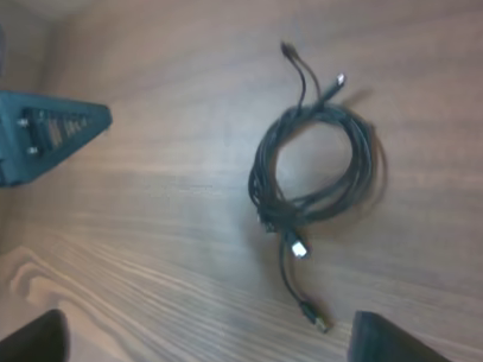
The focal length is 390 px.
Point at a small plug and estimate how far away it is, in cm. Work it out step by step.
Position in the image: (310, 312)
Opposite edges: (302, 302), (326, 331)
Span in the image = sqrt((326 - 302)**2 + (331 - 302)**2) = 38 px
Real span ~ 3.3 cm
Distance = focal length * real span / span in the image = 390 * 3.3 / 38 = 33.9 cm
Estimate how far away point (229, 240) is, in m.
0.448
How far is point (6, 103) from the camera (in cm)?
25.9
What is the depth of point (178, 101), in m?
0.564
